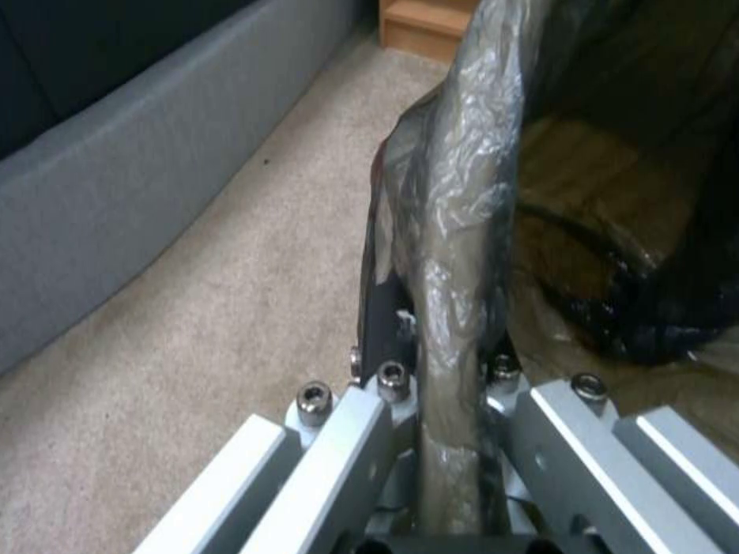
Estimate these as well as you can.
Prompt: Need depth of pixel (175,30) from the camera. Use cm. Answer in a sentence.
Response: It's about 52.7 cm away.

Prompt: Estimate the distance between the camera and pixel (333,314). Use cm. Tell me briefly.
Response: 52.9 cm or so.

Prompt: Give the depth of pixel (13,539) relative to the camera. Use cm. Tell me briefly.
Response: Maybe 38.8 cm.

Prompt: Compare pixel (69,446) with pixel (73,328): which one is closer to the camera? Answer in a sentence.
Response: Pixel (69,446) sits closer.

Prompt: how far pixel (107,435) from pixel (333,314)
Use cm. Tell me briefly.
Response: Somewhere around 29.0 cm.

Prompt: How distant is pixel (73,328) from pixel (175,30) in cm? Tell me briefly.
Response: Estimated: 34.1 cm.

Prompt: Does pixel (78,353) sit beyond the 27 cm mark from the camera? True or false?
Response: true

